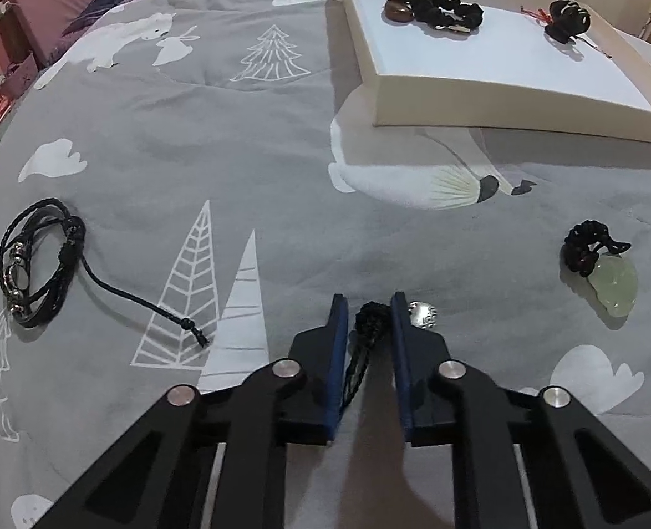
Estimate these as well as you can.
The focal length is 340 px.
Operator: Is the separation between the surface at (137, 337) and the camera under 2 inches? True or false?
Robot: false
Operator: From the camera's point of view, is the surface at (490, 24) or the surface at (296, 52) farther away?
Robot: the surface at (490, 24)
Operator: What is the distance between the surface at (309, 76) and the surface at (490, 24), measured point to point? A rough figure will do.
Robot: about 8 inches
Operator: Report the depth value at the surface at (249, 352). A rough figure will do.
Robot: about 5 inches
